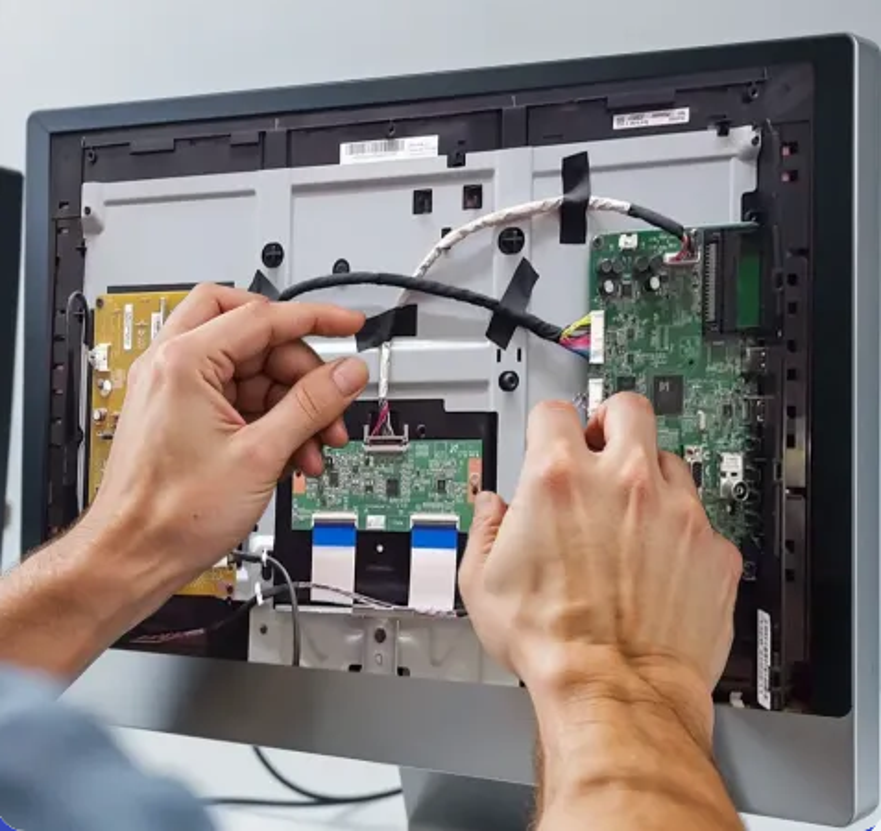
### Quick one: depth of the disassembled television back?
1) 86.7 centimetres
2) 136.5 centimetres
1

### What is the distance between the camera and the white cable at (473, 229)?
1) 44.6 centimetres
2) 86.1 centimetres
2

### What's the distance between the point at (761, 392) and the main board at (687, 357)?
1) 4.7 centimetres
2) 1.6 centimetres
3) 8.2 centimetres
4) 2.7 centimetres
1

### Camera distance of the main board at (687, 357)?
1) 174.0 centimetres
2) 82.8 centimetres
2

### Give me the depth of the point at (687, 167).
1) 83.1 centimetres
2) 45.4 centimetres
1

